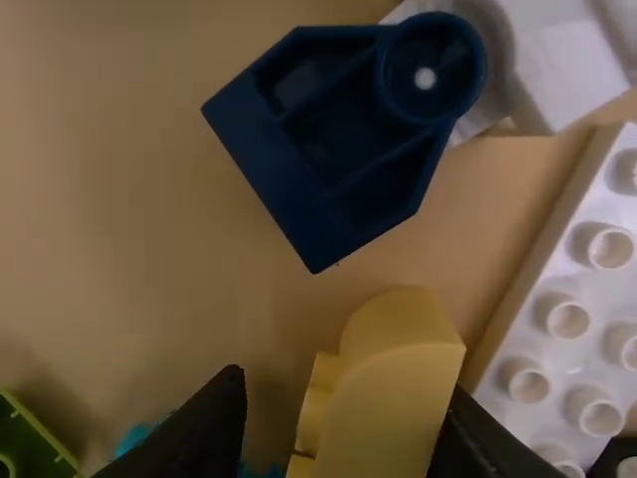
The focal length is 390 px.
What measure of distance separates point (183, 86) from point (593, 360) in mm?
112

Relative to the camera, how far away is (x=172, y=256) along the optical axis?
0.100m

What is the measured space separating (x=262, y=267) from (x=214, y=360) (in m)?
0.030

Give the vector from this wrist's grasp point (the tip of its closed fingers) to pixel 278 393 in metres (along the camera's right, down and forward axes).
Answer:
(-0.014, 0.006, 0.010)

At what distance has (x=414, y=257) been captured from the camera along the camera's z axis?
0.093 metres

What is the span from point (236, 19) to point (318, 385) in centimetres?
8.2

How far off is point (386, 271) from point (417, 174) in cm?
4.0

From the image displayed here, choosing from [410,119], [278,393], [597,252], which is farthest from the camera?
[278,393]

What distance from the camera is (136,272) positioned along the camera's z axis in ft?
0.334

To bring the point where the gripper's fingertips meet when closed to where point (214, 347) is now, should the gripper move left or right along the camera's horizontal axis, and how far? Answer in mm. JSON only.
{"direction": "left", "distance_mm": 31}

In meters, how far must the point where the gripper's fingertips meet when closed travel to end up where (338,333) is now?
0.012

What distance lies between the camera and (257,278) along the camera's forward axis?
99 millimetres

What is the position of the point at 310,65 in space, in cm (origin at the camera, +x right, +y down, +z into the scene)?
(-0.3, -2.7, 5.8)

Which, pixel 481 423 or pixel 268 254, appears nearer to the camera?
pixel 481 423

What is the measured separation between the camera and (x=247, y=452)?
0.109 m

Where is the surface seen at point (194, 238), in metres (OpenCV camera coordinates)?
(-0.034, -0.001, 0.098)

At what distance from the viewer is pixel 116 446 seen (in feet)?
0.372

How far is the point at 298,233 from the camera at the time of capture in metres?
0.062

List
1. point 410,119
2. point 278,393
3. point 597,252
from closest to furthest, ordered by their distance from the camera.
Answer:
point 410,119 < point 597,252 < point 278,393

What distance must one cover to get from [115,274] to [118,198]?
0.067 feet

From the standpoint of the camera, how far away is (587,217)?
81 mm

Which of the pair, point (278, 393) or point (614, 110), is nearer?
point (614, 110)

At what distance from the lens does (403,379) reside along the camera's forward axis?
0.222 feet

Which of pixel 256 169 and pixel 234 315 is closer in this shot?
pixel 256 169

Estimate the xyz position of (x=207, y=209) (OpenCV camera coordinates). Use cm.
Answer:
(-3.0, -0.8, 9.6)

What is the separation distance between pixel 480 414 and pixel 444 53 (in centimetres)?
5.8
